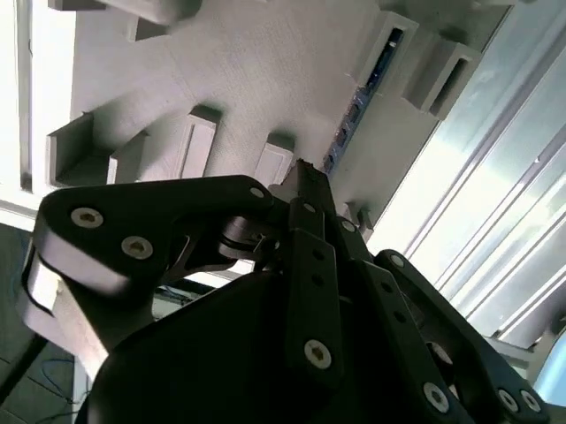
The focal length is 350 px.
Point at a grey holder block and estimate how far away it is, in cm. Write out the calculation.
Location: (197, 139)
Edge pixels: (181, 139), (211, 148)
Apparent size = √((211 - 181)² + (148 - 139)²) = 31 px
True size ≈ 1.8 cm
Depth = focal length · true size / apparent size = 350 · 1.8 / 31 = 20.3 cm
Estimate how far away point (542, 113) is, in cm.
20.6
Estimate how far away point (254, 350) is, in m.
0.07
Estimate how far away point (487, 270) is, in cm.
26.8
